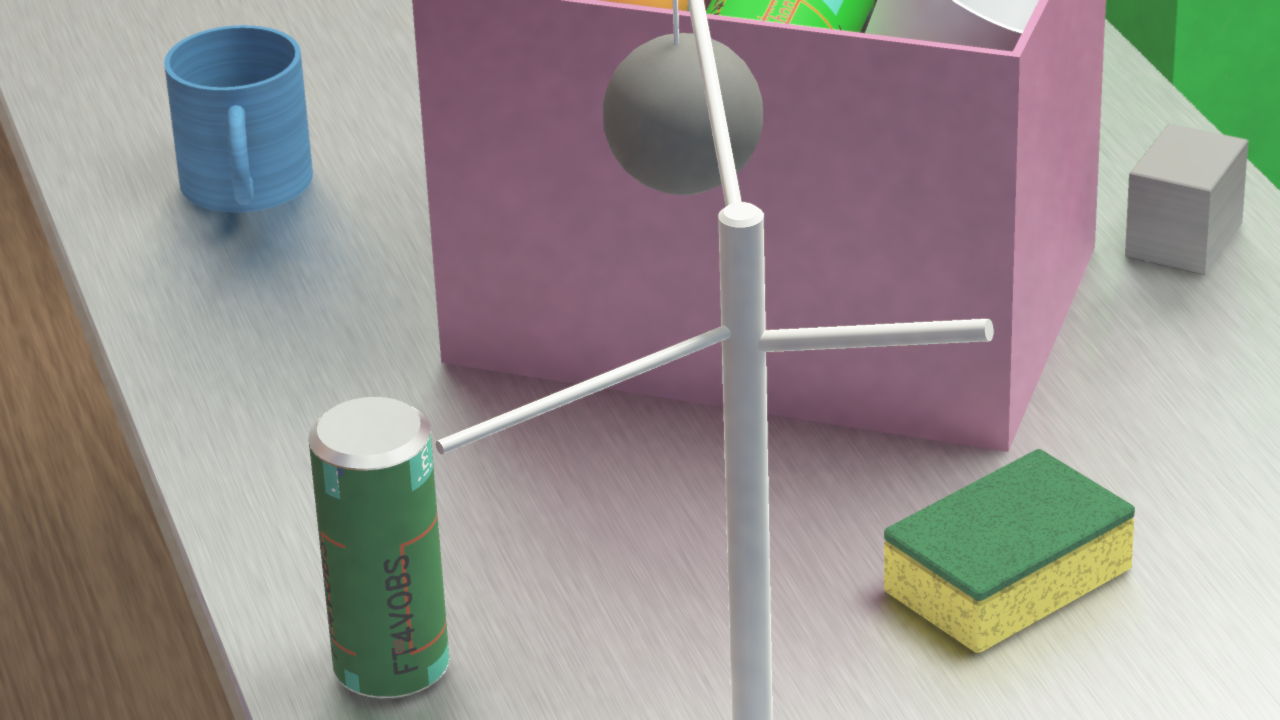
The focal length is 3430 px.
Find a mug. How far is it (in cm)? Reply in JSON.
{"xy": [239, 118], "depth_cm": 185.6}
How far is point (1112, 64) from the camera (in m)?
2.014
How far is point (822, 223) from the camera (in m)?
1.650
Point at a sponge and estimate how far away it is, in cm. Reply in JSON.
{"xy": [1008, 549], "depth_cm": 155.9}
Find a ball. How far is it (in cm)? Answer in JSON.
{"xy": [676, 115], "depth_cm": 138.7}
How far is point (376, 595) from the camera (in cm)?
150.4
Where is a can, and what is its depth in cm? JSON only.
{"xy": [380, 546], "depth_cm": 149.0}
